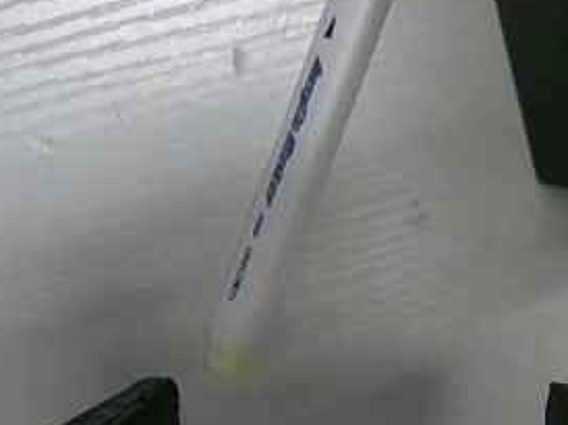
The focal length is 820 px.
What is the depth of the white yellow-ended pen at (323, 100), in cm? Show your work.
Actual size ≈ 1.3 cm
Endpoints: (294, 90), (349, 110)
Size in the image = sqrt((349 - 294)^2 + (110 - 90)^2) = 59 px
Depth = focal length * actual size / size in the image = 820 * 1.3 / 59 = 18.1 cm
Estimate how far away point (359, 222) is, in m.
0.191
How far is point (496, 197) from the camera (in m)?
0.197
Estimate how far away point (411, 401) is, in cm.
20.5
